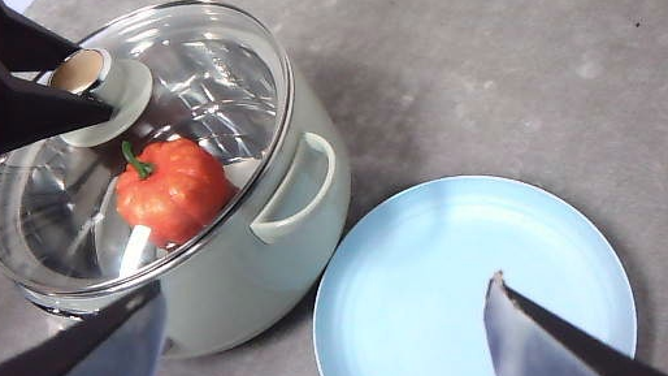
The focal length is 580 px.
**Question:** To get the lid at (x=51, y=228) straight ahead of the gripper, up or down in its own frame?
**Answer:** Down

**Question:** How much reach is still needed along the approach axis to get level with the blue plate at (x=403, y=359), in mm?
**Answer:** 205 mm

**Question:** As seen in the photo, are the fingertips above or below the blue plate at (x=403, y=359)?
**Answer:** Above

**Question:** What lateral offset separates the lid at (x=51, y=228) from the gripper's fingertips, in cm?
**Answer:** Left: 19.7 cm

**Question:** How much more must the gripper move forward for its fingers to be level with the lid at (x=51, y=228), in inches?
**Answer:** 10.5 in

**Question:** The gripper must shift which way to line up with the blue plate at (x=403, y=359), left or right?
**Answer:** Right

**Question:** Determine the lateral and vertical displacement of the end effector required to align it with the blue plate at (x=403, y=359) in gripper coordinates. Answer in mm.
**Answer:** Right: 52 mm, down: 179 mm

